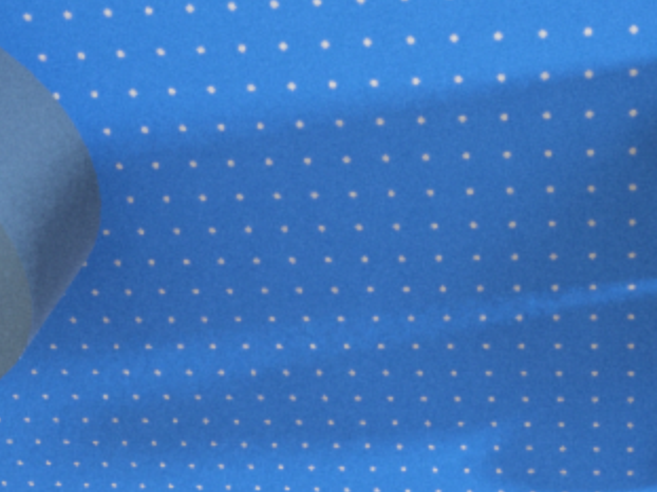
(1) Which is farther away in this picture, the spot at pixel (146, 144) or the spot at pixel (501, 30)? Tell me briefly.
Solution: Looks like the spot at pixel (146, 144).
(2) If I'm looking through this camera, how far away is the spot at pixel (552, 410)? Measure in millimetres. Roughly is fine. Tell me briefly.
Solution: Around 330 mm.
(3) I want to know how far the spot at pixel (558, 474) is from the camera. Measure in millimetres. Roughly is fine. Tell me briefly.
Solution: 346 mm.
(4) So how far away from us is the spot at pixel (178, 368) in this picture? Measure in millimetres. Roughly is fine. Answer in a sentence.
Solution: It's about 354 mm away.
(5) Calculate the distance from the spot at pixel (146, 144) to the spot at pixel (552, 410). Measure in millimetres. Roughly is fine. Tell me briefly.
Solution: ~150 mm
